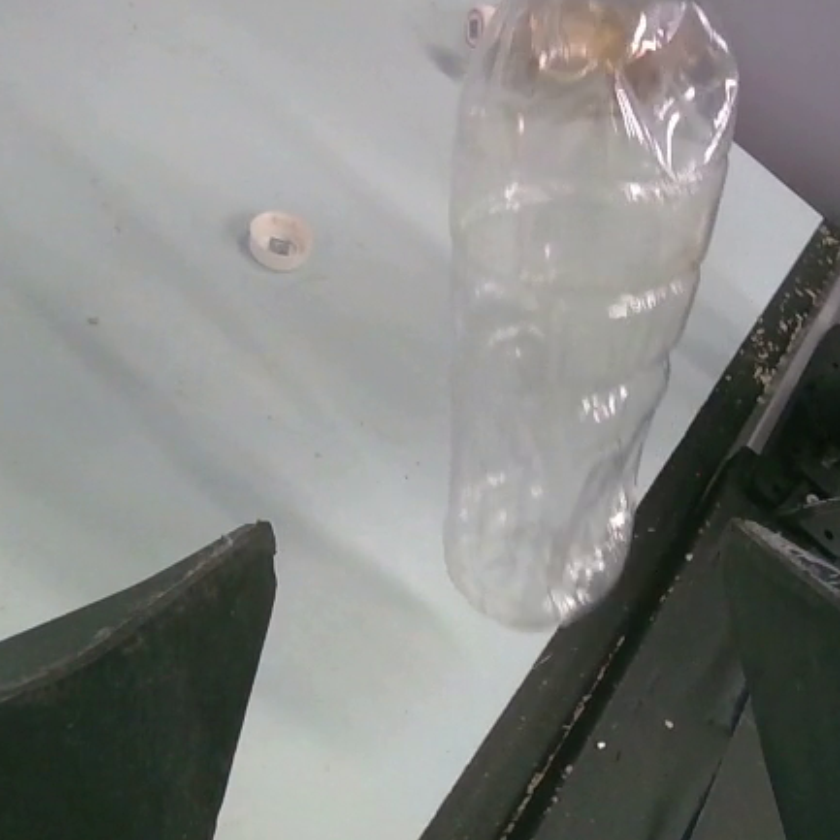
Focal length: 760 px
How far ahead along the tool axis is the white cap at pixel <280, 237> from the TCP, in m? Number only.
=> 0.26
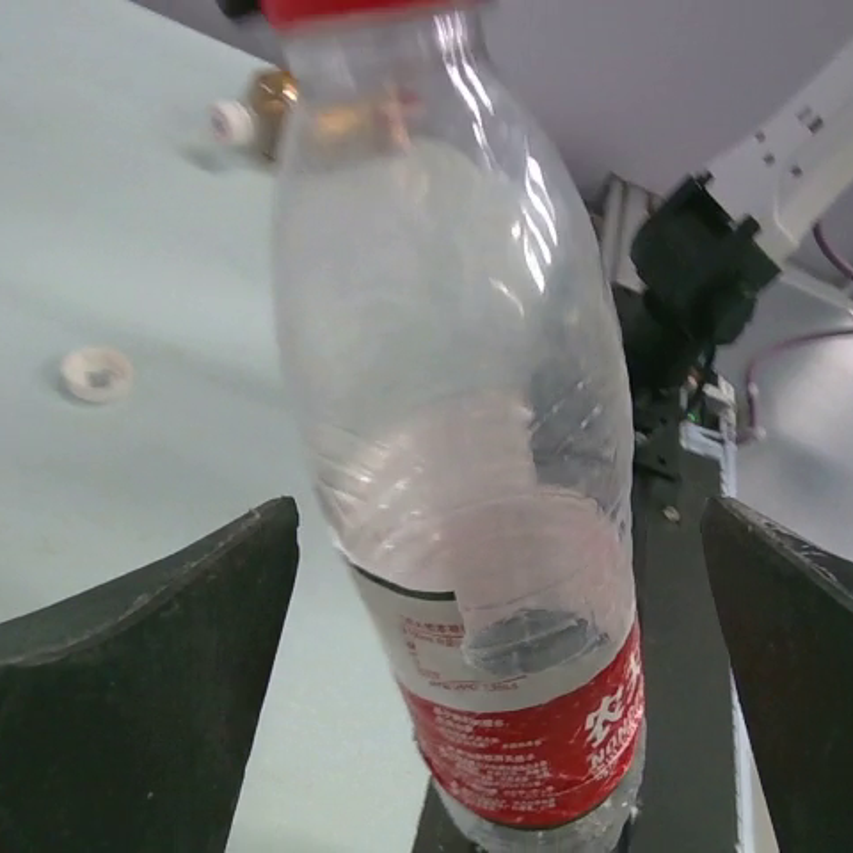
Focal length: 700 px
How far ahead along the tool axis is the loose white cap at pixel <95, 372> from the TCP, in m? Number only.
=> 0.18
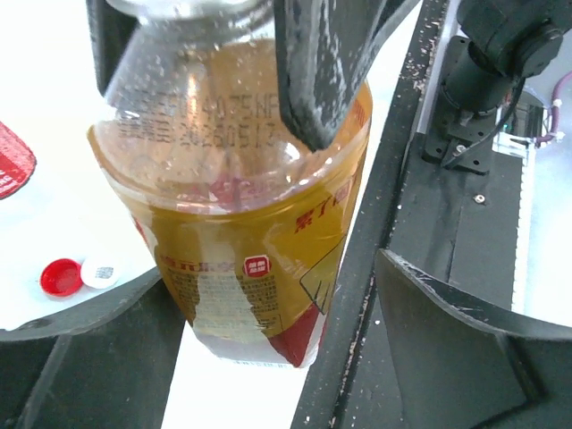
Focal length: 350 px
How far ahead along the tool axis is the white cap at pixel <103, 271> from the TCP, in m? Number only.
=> 0.08
